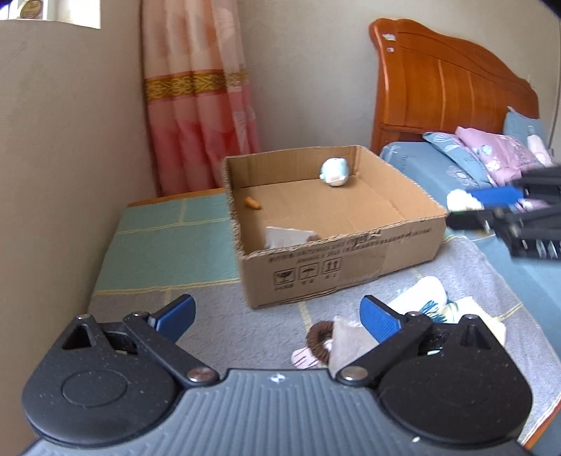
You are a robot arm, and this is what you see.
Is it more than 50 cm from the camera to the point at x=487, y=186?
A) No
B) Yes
B
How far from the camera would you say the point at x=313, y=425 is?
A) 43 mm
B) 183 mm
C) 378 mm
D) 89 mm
A
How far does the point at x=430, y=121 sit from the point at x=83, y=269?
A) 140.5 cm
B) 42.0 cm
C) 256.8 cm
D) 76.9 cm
A
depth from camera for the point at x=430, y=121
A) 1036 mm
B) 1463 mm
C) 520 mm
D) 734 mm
A
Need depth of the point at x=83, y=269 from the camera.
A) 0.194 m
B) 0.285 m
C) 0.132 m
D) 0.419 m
B
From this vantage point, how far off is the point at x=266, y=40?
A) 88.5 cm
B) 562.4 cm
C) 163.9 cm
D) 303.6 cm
A
